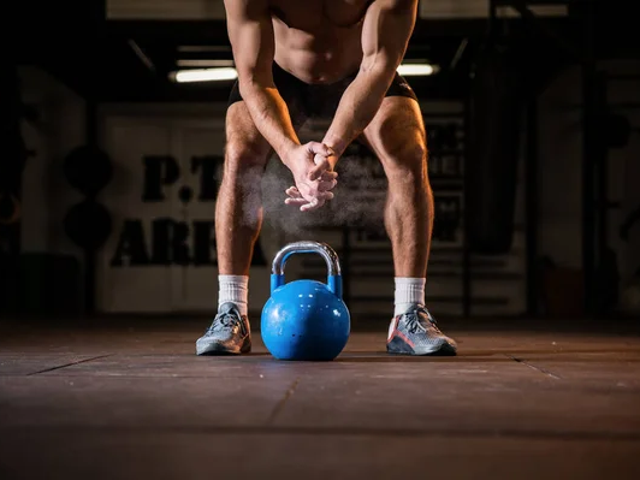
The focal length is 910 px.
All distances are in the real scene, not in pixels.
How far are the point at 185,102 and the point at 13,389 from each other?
25.8 feet

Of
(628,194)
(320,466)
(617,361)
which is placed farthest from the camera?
(628,194)

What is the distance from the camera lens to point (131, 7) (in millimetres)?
7930

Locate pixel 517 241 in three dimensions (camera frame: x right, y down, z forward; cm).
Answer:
(202, 1, 936)

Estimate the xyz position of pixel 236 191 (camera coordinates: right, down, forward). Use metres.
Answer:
(-0.29, -0.17, 3.13)

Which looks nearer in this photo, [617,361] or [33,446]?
[33,446]

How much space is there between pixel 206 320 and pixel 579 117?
4814 mm

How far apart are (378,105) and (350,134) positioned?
6.1 inches

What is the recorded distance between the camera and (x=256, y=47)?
2927 millimetres

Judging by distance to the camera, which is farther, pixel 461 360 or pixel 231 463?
pixel 461 360

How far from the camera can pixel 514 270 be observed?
30.6 ft

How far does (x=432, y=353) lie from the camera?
2983 millimetres

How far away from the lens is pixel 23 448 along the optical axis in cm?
133

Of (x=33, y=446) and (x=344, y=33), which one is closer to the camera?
(x=33, y=446)

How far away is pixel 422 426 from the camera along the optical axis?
1523 mm

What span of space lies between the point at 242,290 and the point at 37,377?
1.00 m

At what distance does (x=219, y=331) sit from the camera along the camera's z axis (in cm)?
303

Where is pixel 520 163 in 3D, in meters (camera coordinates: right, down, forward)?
(2.05, -0.79, 9.39)

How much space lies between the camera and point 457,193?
914 cm

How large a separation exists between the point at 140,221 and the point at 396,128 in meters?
6.67

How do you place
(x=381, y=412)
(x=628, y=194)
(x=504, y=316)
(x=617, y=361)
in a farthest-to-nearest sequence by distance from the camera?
(x=628, y=194)
(x=504, y=316)
(x=617, y=361)
(x=381, y=412)

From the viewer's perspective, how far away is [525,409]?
1723 mm

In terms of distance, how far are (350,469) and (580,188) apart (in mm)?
8606
